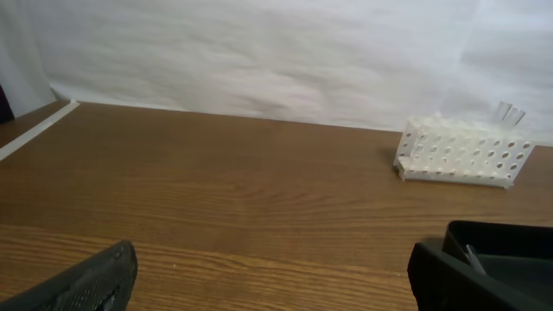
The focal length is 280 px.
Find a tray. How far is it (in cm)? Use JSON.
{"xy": [506, 235], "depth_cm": 31.8}
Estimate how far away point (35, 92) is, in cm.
63.6
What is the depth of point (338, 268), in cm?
30.3
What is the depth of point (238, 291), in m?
0.272
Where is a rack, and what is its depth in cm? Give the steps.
Pixel: (463, 155)
Edges: (461, 181), (466, 121)
Span in the image = √((466 − 461)² + (181 − 121)²) = 60 px
Actual span ≈ 9.9 cm
Depth = focal length × actual span ÷ span in the image = 280 × 9.9 ÷ 60 = 46.2 cm
